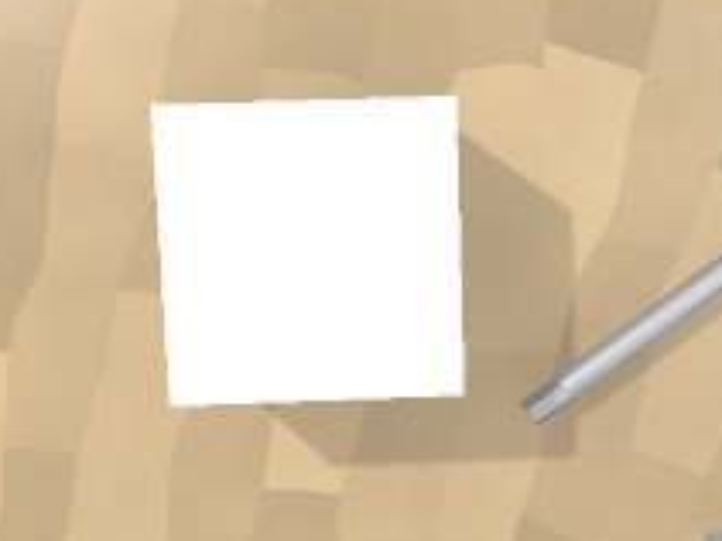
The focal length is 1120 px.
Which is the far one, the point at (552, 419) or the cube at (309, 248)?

the point at (552, 419)

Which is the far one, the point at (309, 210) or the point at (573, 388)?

the point at (573, 388)

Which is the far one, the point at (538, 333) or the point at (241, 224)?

the point at (538, 333)

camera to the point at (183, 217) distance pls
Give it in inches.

around 8.1 inches

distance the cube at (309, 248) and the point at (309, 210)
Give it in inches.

around 0.3 inches

